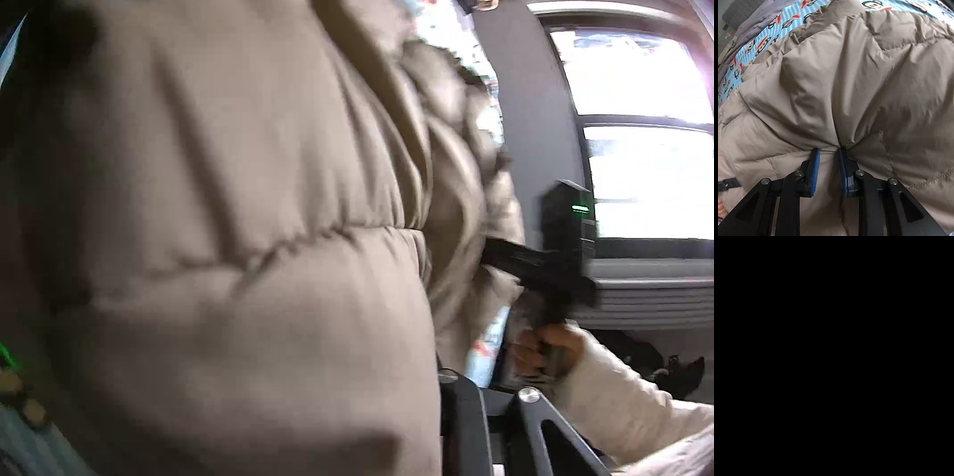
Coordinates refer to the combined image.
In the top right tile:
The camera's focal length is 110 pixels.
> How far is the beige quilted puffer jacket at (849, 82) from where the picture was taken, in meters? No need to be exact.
Maybe 0.09 meters.
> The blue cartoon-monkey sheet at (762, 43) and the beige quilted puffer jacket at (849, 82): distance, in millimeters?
Close to 385 millimeters.
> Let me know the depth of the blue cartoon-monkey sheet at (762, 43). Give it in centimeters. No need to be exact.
Approximately 26 centimeters.
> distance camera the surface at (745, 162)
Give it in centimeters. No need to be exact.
Depth: 9 centimeters.
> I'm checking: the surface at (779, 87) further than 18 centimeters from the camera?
no
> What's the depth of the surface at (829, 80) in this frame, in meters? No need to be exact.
It's about 0.09 meters away.
